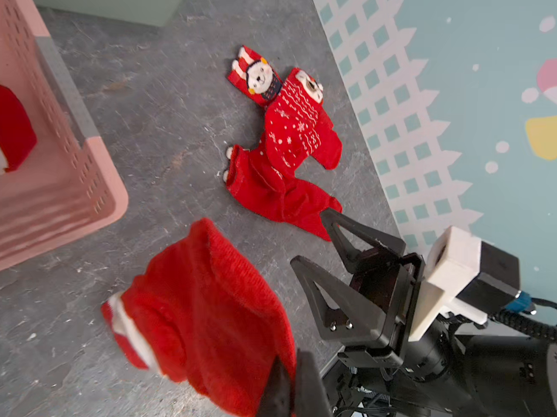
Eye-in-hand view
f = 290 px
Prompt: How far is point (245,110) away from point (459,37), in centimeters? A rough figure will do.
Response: 41

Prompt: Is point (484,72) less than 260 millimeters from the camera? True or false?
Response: false

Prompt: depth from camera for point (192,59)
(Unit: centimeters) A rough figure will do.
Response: 41

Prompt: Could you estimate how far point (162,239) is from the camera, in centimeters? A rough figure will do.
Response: 33

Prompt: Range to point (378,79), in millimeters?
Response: 627

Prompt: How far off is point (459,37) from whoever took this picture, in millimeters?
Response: 507

